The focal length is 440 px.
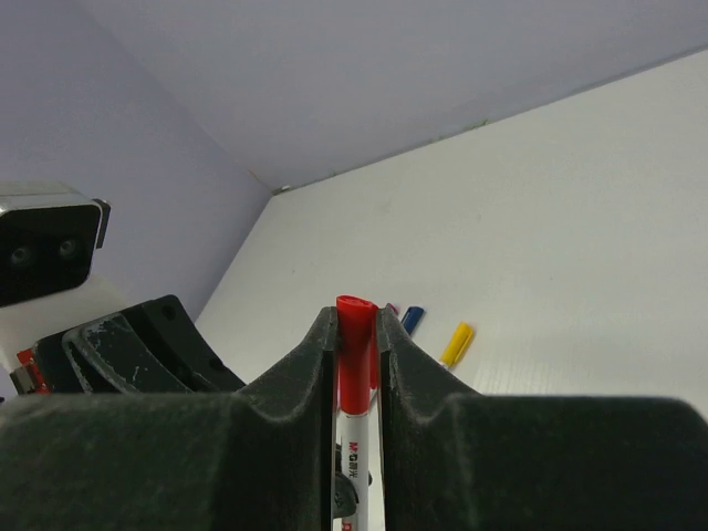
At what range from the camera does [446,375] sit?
0.09m

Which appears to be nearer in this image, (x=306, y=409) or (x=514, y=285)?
(x=306, y=409)

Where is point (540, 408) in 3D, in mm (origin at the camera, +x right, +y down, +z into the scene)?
(14, 11, 34)

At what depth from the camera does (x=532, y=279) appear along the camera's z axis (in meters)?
0.39

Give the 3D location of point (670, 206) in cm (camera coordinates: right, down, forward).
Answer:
(24.8, -5.2, 34.4)

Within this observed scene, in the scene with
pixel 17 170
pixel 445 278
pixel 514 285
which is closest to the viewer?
pixel 514 285

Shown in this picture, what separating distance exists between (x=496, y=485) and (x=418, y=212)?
53.9 centimetres

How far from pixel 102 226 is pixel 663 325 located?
13.52 inches

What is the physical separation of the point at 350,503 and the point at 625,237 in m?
0.32

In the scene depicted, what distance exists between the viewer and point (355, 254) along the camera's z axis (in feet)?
1.93

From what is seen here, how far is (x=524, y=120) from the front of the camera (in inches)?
21.18

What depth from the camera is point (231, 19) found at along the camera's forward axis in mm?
632

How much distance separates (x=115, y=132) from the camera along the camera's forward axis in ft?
2.43

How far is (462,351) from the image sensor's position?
15.12 inches

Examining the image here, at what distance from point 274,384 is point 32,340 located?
5.14 inches

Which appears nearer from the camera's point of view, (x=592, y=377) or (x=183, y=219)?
(x=592, y=377)

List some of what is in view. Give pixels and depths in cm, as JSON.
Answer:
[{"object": "pen barrel", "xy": [356, 464], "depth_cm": 15.4}]

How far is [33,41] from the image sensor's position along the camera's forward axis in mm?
665
